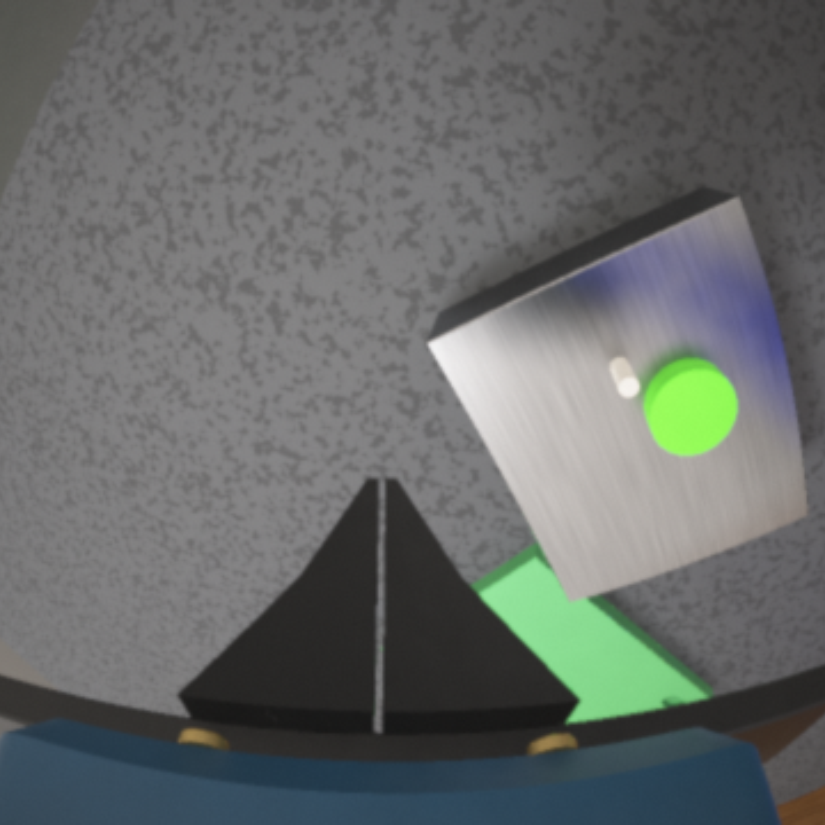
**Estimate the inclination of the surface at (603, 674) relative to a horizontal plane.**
0 degrees

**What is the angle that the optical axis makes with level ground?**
60 degrees

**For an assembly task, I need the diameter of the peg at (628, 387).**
0.2 inches

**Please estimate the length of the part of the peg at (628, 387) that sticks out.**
0.5 inches

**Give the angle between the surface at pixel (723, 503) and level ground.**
0 degrees

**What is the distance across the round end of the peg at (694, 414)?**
1.0 inches

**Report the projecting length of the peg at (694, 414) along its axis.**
0.3 inches

